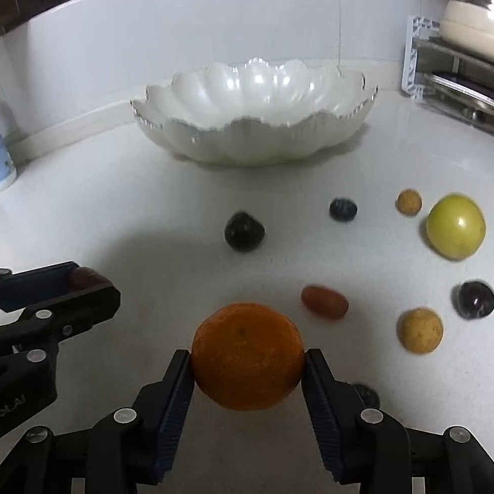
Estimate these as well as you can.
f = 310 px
Which way do you tap the green apple, left or right in this view, to open the gap between it and the orange at [247, 355]?
A: left B: right
B
If the green apple is tapped gently on its left side as the camera sees it, so it shifts a bit, are the orange at [247, 355] and the green apple closer together or further apart afterwards?
A: closer together B: further apart
B
If a horizontal line sweeps down the photo from its top edge, which would it touch first, the green apple or the orange at [247, 355]?
A: the green apple B: the orange
A
Lowering the maximum range of a depth filter until one of the green apple or the orange at [247, 355] is dropped, which goes first?
A: the green apple B: the orange
A
